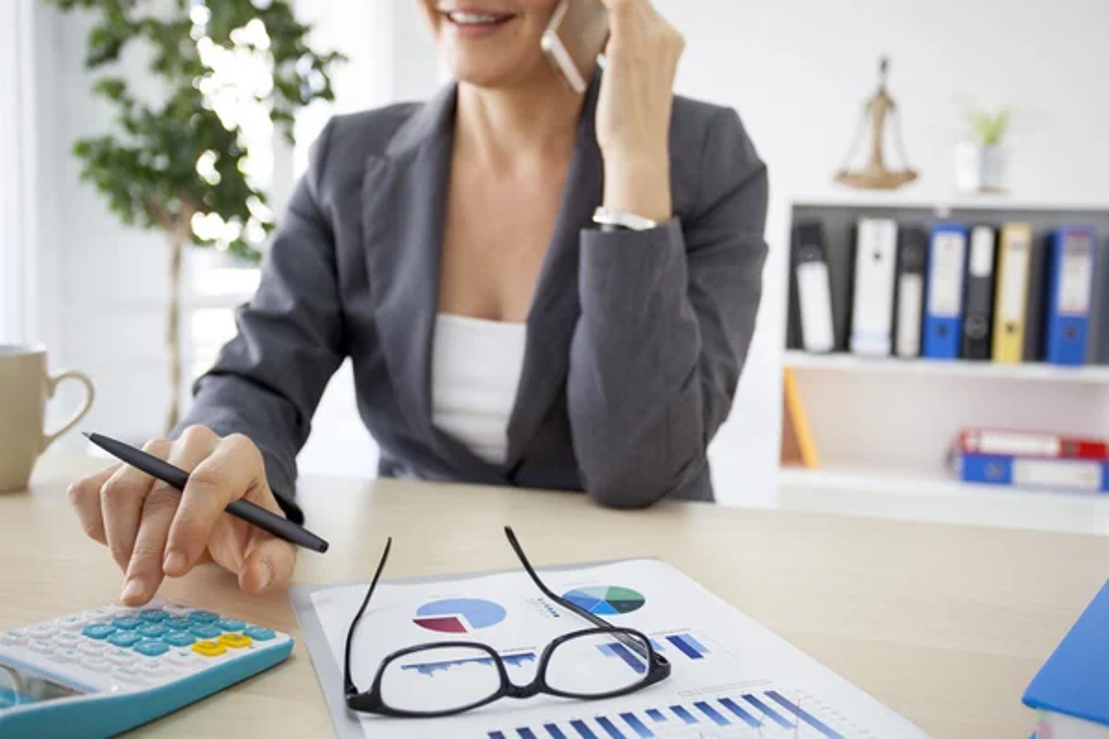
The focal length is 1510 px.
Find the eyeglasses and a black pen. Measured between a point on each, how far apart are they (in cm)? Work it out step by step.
Eyeglasses: pixel (488, 667), depth ~ 70.2 cm
Black pen: pixel (231, 508), depth ~ 80.2 cm
Gap across the image ~ 15.5 cm
Depth gap = 80.2 - 70.2 = 10.0 cm
Distance = sqrt(gap across the image**2 + depth gap**2) = sqrt(15.5**2 + 10.0**2) = 18.4 cm
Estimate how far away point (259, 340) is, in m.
1.080
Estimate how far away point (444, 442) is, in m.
1.148
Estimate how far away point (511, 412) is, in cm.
114.3
